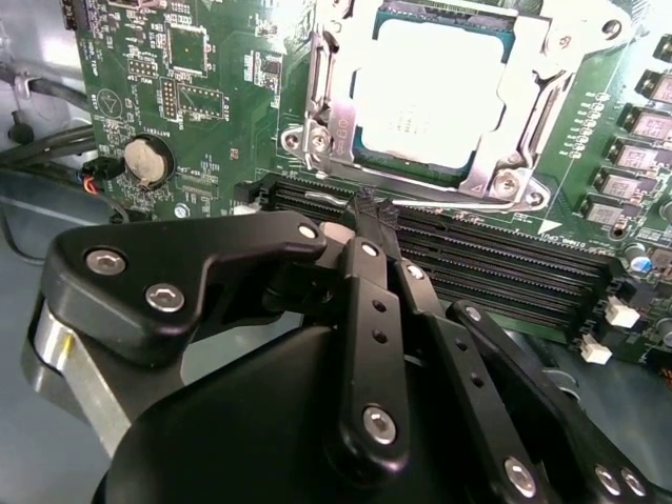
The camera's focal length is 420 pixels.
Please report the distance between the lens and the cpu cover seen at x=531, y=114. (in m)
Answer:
Looks like 0.133 m.
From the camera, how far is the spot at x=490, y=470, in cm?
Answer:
The depth is 6.4 cm.
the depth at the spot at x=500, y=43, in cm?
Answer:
About 12.4 cm from the camera.
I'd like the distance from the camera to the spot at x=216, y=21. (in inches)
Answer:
It's 5.9 in away.
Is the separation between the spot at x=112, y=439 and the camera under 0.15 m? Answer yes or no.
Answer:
yes
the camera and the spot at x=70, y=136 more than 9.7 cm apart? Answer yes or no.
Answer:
yes
